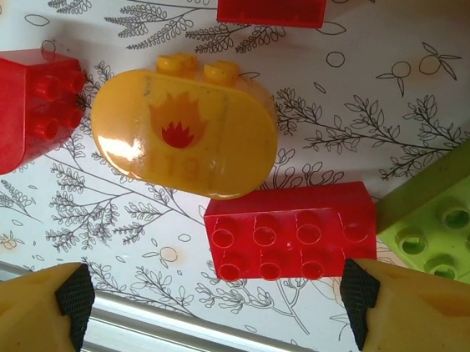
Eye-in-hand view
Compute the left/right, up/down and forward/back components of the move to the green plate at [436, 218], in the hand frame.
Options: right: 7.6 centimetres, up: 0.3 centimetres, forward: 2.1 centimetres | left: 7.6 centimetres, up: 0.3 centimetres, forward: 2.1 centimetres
right: 7.6 centimetres, up: 0.3 centimetres, forward: 2.1 centimetres
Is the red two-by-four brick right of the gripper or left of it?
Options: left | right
right
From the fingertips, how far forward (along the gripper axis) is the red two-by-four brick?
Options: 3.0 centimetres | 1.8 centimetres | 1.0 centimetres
3.0 centimetres
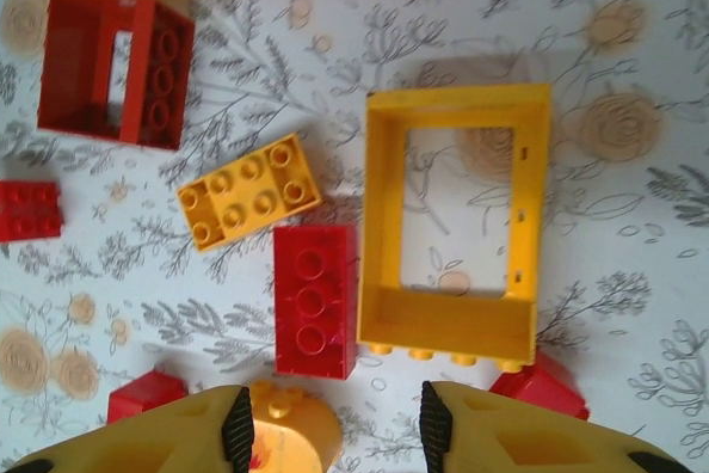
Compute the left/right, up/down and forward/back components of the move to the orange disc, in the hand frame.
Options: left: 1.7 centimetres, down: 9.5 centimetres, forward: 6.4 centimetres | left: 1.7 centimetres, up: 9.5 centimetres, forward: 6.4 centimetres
left: 1.7 centimetres, down: 9.5 centimetres, forward: 6.4 centimetres
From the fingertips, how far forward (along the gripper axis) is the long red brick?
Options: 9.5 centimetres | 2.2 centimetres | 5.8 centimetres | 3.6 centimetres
9.5 centimetres
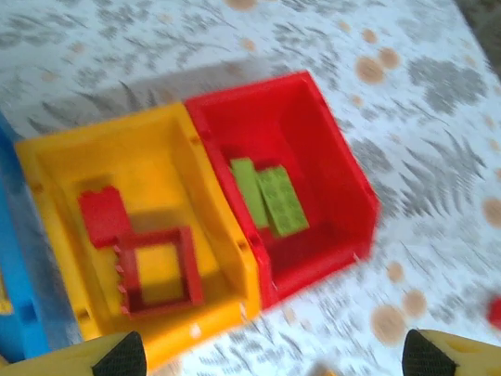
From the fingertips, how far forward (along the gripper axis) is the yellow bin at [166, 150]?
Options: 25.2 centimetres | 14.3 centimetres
25.2 centimetres
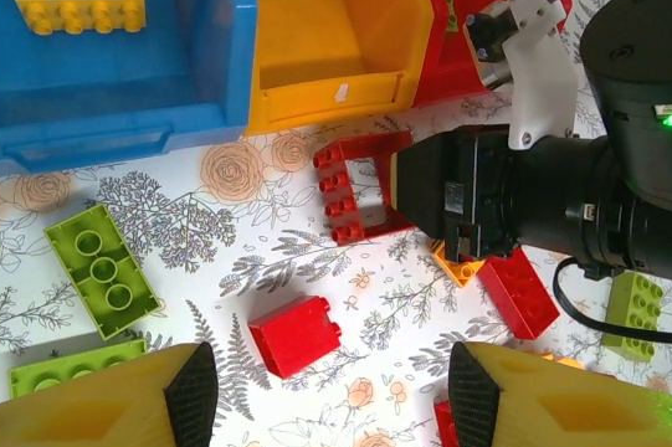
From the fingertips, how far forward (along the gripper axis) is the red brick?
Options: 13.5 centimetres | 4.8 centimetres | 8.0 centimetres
13.5 centimetres
